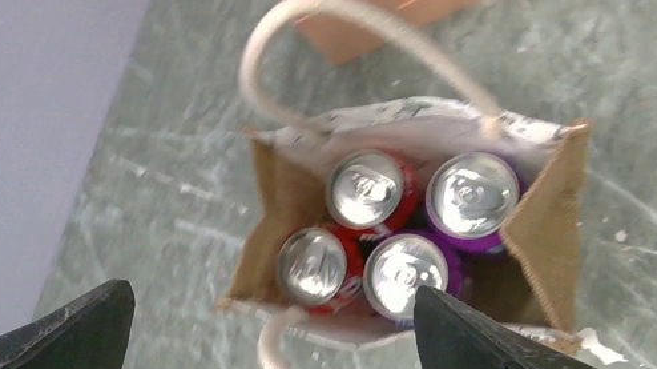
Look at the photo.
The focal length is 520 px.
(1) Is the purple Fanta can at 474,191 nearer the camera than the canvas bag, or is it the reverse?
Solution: the purple Fanta can
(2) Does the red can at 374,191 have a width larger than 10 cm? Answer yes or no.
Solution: no
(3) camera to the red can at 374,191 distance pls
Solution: 35.5 cm.
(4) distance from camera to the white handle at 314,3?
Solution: Close to 23.7 cm.
